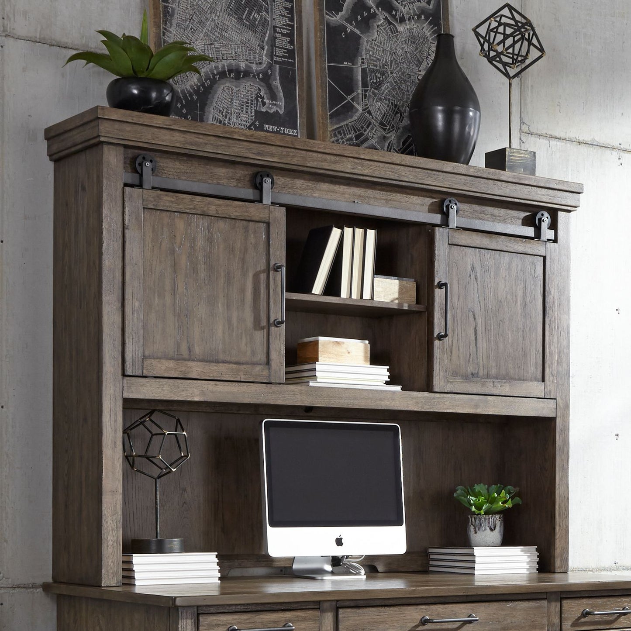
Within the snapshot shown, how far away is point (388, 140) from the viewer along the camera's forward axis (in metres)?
6.09

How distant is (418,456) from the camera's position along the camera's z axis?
6.07 meters

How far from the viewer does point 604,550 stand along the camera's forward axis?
22.5ft

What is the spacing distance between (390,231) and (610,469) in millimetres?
1663

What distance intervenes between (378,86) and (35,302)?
166 cm

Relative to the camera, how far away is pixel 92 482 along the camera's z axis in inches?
181

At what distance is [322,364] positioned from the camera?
526 cm

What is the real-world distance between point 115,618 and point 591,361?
2999mm

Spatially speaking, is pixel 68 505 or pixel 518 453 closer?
pixel 68 505

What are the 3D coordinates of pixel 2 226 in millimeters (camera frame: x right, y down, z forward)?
(-909, -257, 5043)

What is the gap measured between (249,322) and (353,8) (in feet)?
5.14

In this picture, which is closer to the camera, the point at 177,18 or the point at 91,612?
the point at 91,612

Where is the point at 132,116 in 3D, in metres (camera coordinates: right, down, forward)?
(-0.50, -0.54, 4.73)

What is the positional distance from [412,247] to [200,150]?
107cm

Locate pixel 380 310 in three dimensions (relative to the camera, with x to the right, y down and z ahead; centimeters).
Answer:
(21, -2, 566)

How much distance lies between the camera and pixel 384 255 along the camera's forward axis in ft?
19.5

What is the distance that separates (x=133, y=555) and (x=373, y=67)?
2242 millimetres

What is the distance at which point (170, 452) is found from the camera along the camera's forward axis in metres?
5.28

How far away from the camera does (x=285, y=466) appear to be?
5.29 metres

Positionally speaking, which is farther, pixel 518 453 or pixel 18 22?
pixel 518 453

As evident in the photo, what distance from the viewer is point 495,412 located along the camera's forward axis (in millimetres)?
5731
